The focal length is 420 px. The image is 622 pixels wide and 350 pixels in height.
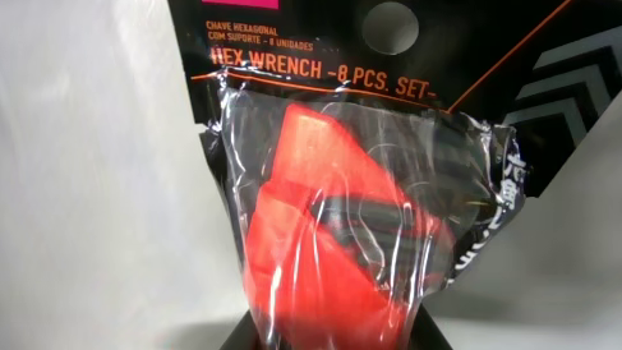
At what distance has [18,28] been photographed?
10.8 cm

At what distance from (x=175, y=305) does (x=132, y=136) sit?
0.156ft

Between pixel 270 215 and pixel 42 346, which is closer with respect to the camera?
pixel 270 215

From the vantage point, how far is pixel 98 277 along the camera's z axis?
0.392ft

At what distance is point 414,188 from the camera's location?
8.2 centimetres

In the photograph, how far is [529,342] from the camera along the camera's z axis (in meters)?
0.10

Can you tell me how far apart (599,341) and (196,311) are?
4.09 inches

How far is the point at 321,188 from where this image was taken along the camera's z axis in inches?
3.19

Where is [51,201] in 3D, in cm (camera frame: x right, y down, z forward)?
(-7.1, 0.7, 11.8)

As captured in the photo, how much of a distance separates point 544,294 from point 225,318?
0.271 feet

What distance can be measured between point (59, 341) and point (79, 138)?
0.06m

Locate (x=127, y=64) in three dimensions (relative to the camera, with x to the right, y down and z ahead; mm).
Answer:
(-46, -28, 106)

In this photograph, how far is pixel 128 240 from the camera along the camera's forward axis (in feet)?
0.38

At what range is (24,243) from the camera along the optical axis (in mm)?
121

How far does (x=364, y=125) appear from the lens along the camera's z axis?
0.276ft

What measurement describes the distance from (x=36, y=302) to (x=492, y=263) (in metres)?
0.13

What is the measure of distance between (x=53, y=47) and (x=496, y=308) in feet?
0.42

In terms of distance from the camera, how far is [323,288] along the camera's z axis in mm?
77

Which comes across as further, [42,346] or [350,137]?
[42,346]

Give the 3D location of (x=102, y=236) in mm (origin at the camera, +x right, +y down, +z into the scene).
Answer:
(-57, 17, 117)

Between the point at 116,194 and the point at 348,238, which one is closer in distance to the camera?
the point at 348,238
